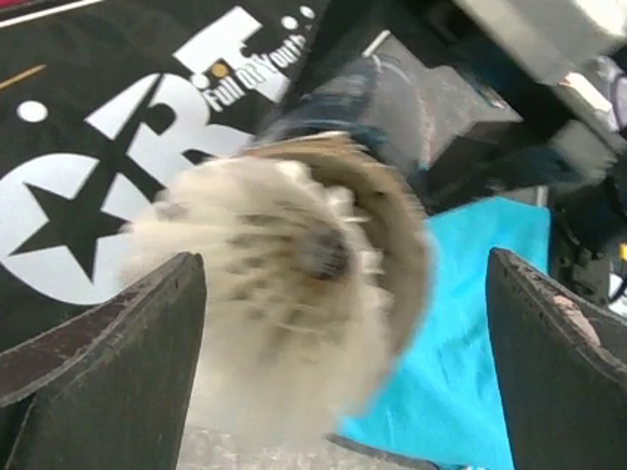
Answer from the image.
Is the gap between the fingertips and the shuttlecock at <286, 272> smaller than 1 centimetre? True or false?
false
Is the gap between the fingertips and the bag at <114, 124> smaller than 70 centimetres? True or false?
true
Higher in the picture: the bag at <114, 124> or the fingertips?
the bag at <114, 124>
